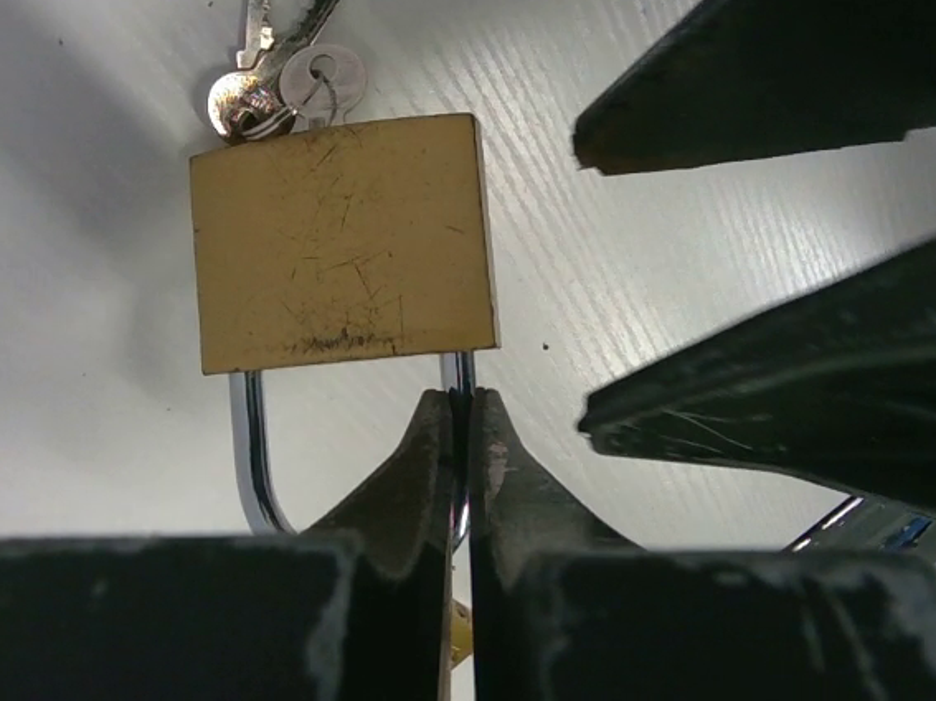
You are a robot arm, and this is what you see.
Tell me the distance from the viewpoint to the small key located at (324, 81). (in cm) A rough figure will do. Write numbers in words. seventeen centimetres
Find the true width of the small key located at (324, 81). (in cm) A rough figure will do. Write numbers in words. two centimetres
